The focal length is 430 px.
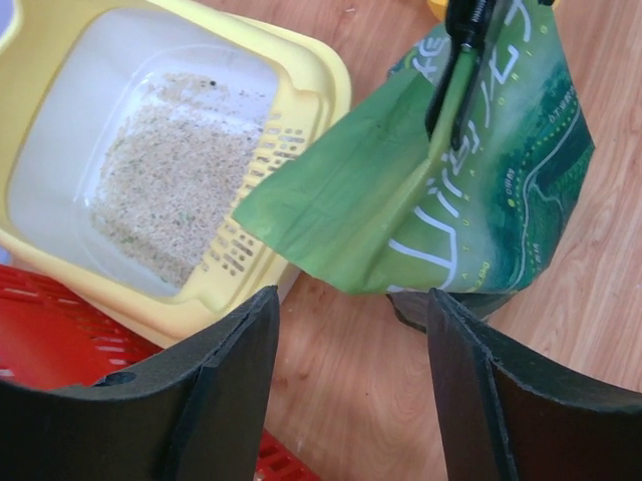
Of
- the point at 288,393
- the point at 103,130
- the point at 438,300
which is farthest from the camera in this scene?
the point at 103,130

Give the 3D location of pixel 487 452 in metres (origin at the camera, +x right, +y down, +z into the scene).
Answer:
(0.031, 0.040, 0.078)

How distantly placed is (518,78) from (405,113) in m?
0.059

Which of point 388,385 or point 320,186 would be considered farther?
point 388,385

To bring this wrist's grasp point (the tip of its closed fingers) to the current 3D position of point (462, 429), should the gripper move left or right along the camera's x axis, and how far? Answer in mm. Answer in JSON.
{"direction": "right", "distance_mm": 21}

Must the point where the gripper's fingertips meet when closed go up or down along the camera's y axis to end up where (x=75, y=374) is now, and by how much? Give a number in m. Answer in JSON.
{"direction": "down", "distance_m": 0.070}

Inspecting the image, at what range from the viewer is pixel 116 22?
19.03 inches

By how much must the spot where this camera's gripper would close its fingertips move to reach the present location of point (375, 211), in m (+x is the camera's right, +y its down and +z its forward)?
(0.013, -0.031, 0.034)

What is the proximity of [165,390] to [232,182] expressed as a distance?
406 mm

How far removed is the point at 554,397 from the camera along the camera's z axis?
6.0cm

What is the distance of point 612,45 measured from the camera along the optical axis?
13.08 inches

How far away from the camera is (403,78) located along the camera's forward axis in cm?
23.2

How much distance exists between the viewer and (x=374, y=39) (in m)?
0.429

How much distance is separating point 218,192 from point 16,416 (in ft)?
1.417

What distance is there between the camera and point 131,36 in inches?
19.80

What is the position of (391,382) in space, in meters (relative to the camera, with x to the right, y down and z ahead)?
(0.059, 0.117, 0.353)

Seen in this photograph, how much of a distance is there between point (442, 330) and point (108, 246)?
482 millimetres

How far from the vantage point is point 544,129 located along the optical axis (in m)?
0.232

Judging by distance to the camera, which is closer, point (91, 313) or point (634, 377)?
point (634, 377)

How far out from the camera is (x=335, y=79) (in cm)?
33.7

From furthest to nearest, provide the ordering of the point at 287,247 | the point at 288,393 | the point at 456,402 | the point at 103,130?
the point at 103,130 → the point at 288,393 → the point at 287,247 → the point at 456,402

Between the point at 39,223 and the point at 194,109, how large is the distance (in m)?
0.205

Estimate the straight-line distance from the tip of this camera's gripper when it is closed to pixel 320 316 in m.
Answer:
0.249

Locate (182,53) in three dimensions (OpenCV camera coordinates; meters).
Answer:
(-0.161, -0.218, 0.519)

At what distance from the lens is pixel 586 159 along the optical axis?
26.1cm

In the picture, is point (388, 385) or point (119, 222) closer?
point (388, 385)

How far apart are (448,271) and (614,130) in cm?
23.5
